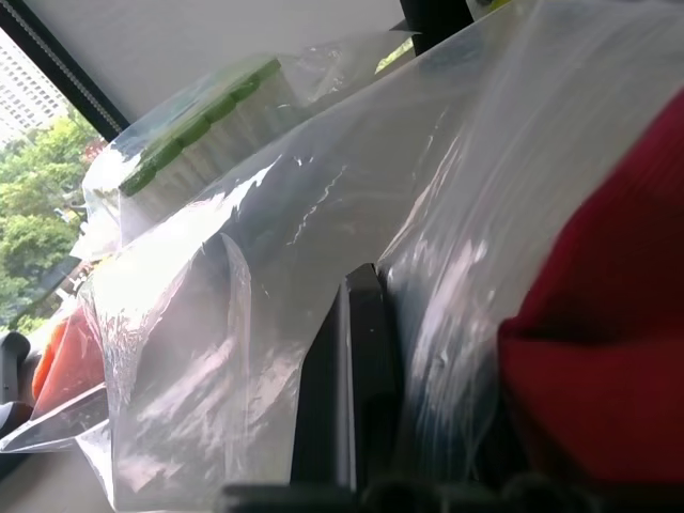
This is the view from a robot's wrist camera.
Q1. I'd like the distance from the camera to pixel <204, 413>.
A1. Somewhere near 12.2 centimetres.

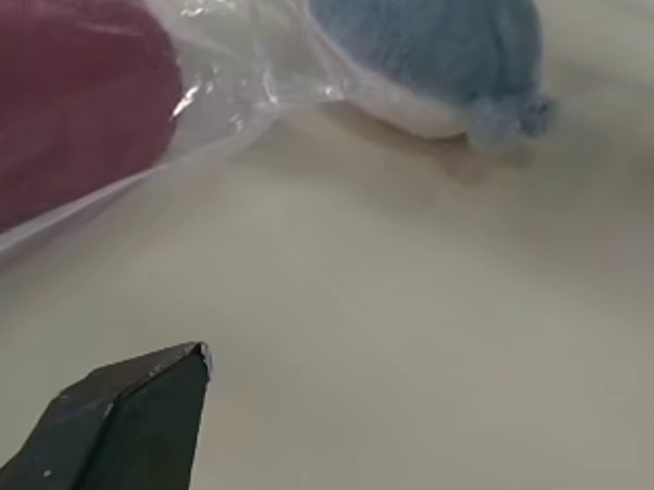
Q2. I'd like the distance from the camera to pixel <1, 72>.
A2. Somewhere near 20.3 centimetres.

